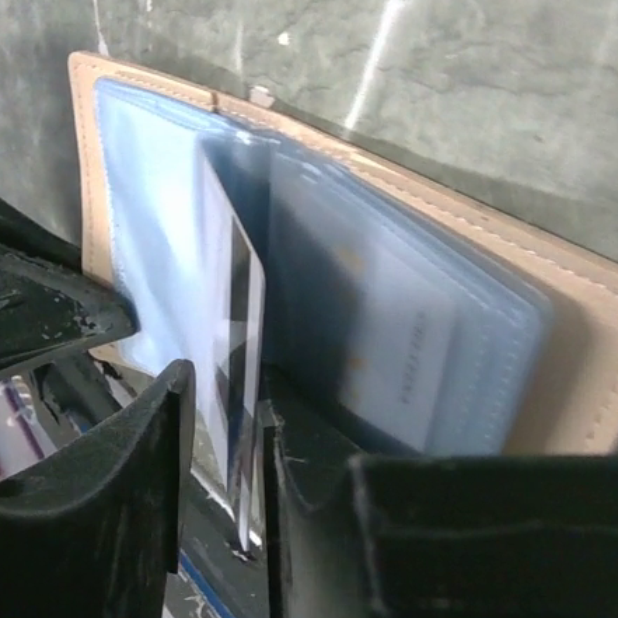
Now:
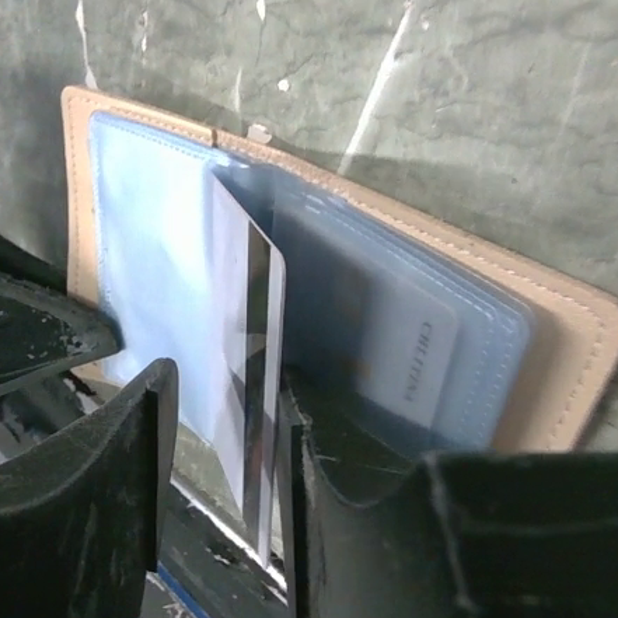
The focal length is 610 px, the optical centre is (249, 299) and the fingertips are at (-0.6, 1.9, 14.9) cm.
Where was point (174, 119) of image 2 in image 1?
[176, 83]
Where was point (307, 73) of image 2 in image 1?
[308, 23]
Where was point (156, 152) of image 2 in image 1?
[158, 120]
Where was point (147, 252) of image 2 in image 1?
[156, 229]
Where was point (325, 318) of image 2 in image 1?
[321, 303]
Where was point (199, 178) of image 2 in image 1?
[195, 147]
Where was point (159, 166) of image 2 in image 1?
[161, 136]
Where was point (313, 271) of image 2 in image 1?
[309, 249]
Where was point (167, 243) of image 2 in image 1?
[173, 219]
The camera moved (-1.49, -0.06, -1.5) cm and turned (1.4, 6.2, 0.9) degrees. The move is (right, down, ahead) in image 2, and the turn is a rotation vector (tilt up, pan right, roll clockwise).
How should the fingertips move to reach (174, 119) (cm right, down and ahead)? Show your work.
In image 1: (176, 83)
Lens distortion: small
Corrected for the turn = (176, 83) rotated by (-1.4, -6.2, -0.9) degrees = (105, 97)
Parallax in x = 105 - 174 = -69 px
Pixels from centre = 105 - 249 = -144 px
Depth = (focal length * move right - pixels from centre * move ahead) / parallax = (610 * (-1.49) - (-144) * (-1.5)) / (-69) = (-908.9 - 216) / (-69) = -1124.9 / (-69) = 16.3 cm
Right of the camera = (x - centre x) * depth / focal length = (174 - 249) * 16.3 / 610 = -2.0 cm
Down from the camera = (y - centre y) * depth / focal length = (119 - 299) * 16.3 / 610 = -4.8 cm
From the fingertips = (right, down, depth) - fingertips = (-2.0, -4.8, 16.3) - (-0.6, 1.9, 14.9) = (-1.4, -6.7, 1.4) cm
Would closing now pinch that exact spot? no
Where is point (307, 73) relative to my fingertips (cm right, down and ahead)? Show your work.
In image 1: (308, 23)
Lens distortion: small
Corrected for the turn = (308, 23) rotated by (-1.4, -6.2, -0.9) degrees = (237, 42)
Parallax in x = 237 - 307 = -70 px
Pixels from centre = 237 - 249 = -12 px
Depth = (focal length * move right - pixels from centre * move ahead) / parallax = (610 * (-1.49) - (-12) * (-1.5)) / (-70) = (-908.9 - 18) / (-70) = -926.9 / (-70) = 13.2 cm
Right of the camera = (x - centre x) * depth / focal length = (307 - 249) * 13.2 / 610 = 1.3 cm
Down from the camera = (y - centre y) * depth / focal length = (73 - 299) * 13.2 / 610 = -4.9 cm
From the fingertips = (right, down, depth) - fingertips = (1.3, -4.9, 13.2) - (-0.6, 1.9, 14.9) = (1.9, -6.8, -1.7) cm
Would closing now pinch that exact spot? no
